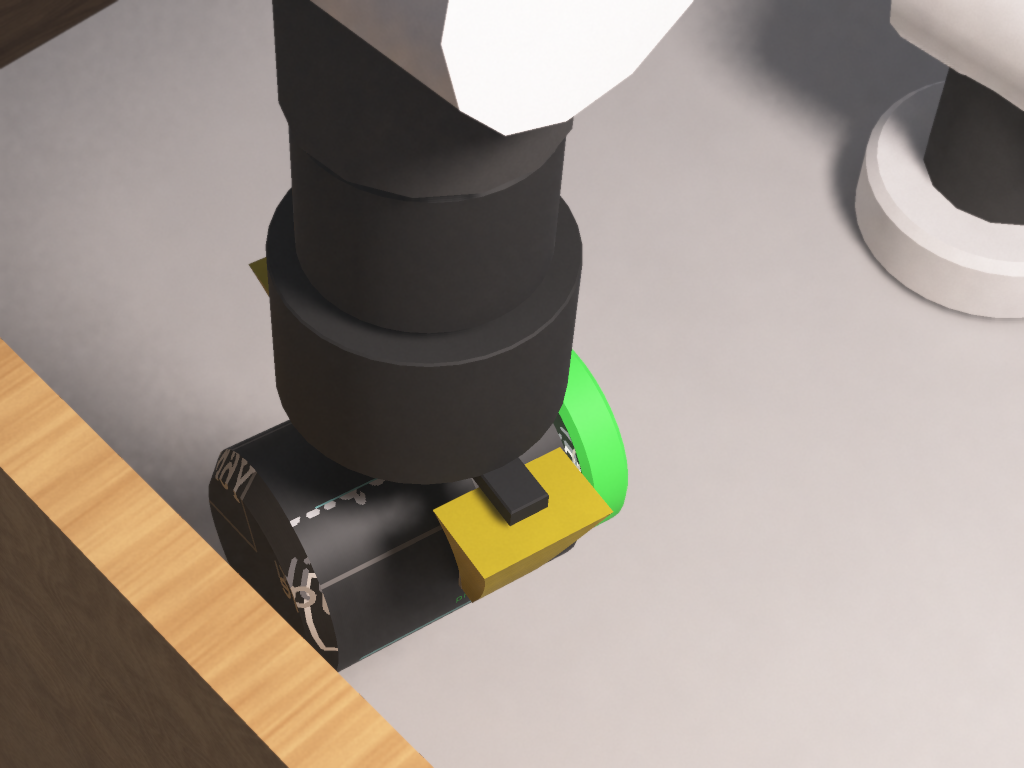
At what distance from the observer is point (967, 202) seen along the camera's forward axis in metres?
0.723

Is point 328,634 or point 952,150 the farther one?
point 952,150

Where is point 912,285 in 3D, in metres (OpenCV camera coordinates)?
(0.166, -0.041, 0.741)

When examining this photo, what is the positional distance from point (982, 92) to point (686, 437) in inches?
6.85

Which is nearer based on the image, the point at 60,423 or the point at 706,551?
the point at 60,423

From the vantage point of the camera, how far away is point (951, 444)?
70.2 cm

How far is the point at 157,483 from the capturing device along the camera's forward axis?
68.7 centimetres

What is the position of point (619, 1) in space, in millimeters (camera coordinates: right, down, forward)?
(20, -73, 339)

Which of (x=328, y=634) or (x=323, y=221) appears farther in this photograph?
(x=328, y=634)

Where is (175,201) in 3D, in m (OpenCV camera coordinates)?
(-0.146, -0.079, 0.772)

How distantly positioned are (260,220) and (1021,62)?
320 millimetres

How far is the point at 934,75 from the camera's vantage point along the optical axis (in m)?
0.823

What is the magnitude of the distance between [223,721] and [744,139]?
0.498 metres

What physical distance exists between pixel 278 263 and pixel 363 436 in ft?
0.152

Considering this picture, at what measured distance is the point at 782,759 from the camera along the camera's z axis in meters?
0.623

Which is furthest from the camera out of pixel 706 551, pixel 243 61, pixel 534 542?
pixel 243 61

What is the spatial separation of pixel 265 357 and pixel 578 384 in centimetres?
25.3

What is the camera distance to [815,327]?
0.736 meters

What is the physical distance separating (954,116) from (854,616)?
202 millimetres

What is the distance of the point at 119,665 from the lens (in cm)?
41.4

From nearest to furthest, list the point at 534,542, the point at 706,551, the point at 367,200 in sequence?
1. the point at 367,200
2. the point at 534,542
3. the point at 706,551

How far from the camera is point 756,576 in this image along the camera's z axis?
26.23 inches

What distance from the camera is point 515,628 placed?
25.68 inches
